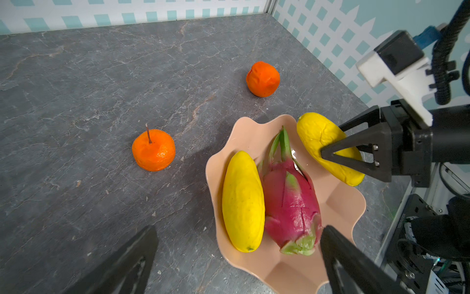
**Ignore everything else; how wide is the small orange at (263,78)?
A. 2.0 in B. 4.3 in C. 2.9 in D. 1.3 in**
C

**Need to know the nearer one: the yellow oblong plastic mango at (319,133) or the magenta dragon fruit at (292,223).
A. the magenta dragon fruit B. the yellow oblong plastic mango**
A

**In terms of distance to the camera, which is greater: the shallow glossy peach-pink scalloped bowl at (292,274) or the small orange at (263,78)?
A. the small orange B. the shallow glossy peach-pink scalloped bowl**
A

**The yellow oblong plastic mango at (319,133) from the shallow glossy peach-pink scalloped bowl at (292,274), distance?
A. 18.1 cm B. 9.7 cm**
A

